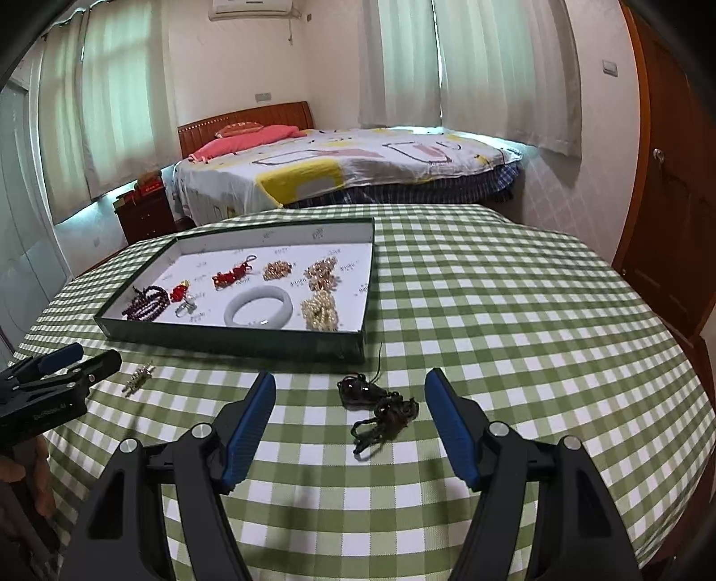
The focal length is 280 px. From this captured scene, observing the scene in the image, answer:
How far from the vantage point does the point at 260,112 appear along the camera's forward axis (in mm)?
2088

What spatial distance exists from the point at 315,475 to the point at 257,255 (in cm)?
29.9

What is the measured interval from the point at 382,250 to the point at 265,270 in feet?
0.493

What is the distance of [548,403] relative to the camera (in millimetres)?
155

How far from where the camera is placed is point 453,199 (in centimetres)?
99.0

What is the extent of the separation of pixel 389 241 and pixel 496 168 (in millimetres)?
1136

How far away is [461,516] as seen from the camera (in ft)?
0.359

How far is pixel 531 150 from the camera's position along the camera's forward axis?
43.09 inches

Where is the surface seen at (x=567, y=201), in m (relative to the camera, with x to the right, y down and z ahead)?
(1.209, -0.586, 1.074)

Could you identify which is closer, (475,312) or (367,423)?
(367,423)

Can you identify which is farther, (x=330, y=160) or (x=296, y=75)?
(x=296, y=75)

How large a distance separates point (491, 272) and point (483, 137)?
1.511 m

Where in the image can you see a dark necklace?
[376,409]

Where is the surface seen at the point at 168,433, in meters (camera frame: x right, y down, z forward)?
(-0.137, 0.096, 0.160)

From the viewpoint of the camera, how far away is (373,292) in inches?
10.97

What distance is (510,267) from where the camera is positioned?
0.984 ft

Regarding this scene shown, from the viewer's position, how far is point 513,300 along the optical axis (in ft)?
0.823

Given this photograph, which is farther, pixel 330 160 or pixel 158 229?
pixel 158 229
